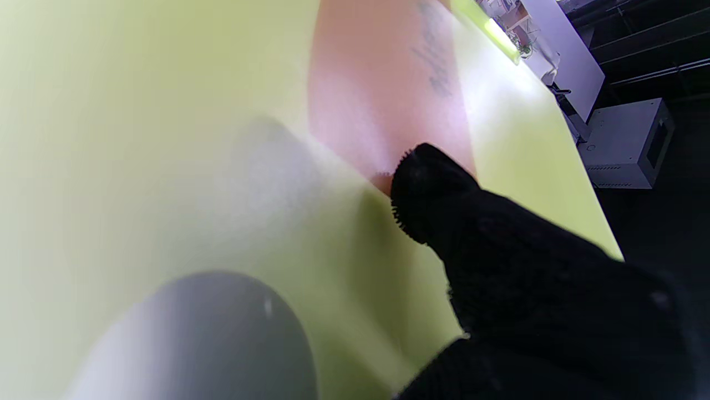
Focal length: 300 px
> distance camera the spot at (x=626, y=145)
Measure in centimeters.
205.4 centimeters.
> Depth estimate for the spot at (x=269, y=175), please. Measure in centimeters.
9.6 centimeters.
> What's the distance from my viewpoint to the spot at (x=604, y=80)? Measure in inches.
97.0 inches.
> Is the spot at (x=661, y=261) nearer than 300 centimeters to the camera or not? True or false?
True.
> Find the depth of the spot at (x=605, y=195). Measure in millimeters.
2304 millimeters.
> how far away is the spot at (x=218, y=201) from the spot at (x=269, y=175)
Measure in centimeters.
1.8 centimeters.
